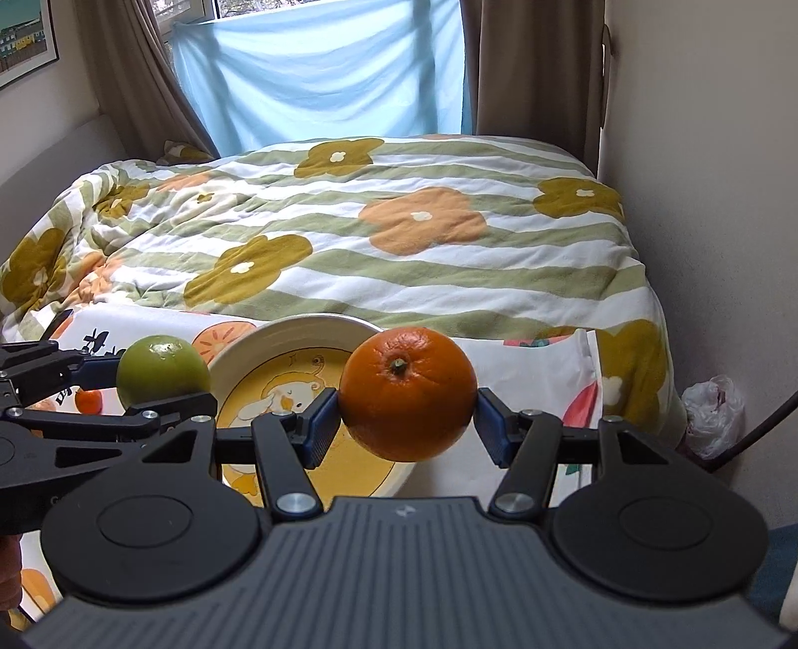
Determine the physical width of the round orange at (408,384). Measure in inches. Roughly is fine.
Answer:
Roughly 2 in.
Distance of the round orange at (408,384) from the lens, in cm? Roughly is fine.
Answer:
Roughly 12 cm.
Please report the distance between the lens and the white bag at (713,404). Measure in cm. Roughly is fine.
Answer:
Roughly 50 cm.
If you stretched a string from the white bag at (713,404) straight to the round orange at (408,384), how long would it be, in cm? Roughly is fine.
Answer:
Roughly 71 cm.
